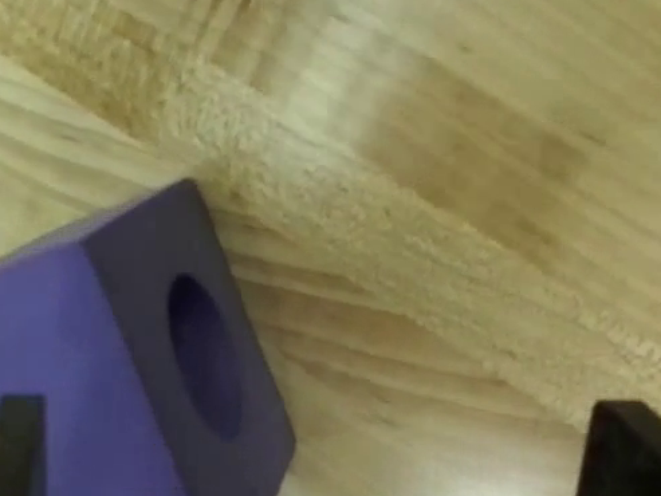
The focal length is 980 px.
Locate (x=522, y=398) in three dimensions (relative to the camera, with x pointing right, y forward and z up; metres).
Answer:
(0.045, 0.246, -0.036)

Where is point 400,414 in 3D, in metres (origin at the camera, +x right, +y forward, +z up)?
(0.017, 0.252, -0.042)

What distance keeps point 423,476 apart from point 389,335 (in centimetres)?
3.8

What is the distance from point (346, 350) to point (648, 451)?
0.353 feet

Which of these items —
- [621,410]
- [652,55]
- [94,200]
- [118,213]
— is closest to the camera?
[621,410]

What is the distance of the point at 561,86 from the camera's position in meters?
0.23

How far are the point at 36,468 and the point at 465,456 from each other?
0.14 metres

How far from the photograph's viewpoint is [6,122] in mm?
252

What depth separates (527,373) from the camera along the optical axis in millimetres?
245

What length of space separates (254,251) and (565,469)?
91 mm

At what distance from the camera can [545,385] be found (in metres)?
0.24

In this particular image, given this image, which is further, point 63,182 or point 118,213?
point 63,182

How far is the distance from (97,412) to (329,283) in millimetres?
85

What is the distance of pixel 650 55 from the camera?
8.96 inches

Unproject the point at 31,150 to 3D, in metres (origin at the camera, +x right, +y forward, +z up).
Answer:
(-0.078, 0.252, 0.026)

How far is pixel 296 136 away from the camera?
9.51 inches

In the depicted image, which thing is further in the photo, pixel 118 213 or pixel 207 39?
pixel 207 39

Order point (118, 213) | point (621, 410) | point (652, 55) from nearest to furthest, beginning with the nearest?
point (621, 410)
point (118, 213)
point (652, 55)

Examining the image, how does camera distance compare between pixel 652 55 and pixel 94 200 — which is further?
pixel 94 200

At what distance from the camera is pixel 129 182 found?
0.821 feet

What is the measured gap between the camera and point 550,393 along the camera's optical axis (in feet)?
0.80

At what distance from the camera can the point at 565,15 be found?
8.99 inches

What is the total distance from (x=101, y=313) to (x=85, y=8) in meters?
0.10
